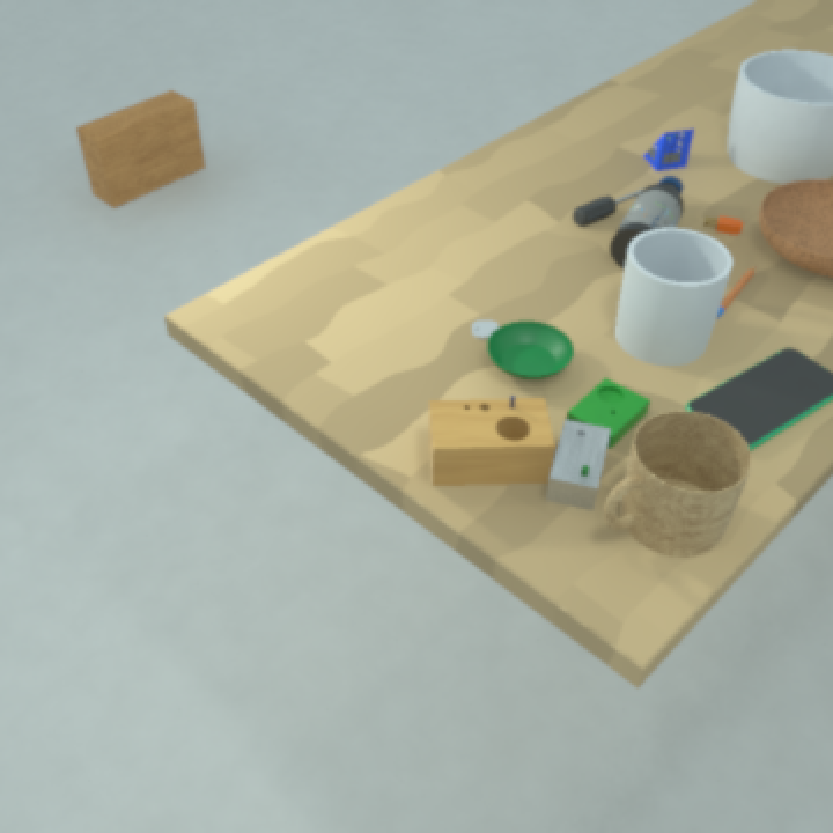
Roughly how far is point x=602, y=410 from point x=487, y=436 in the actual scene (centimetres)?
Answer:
13.3 cm
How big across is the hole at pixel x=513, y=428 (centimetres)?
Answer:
3.0 cm
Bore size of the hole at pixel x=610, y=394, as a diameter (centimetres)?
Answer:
2.5 cm
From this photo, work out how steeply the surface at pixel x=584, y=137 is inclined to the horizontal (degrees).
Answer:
0°
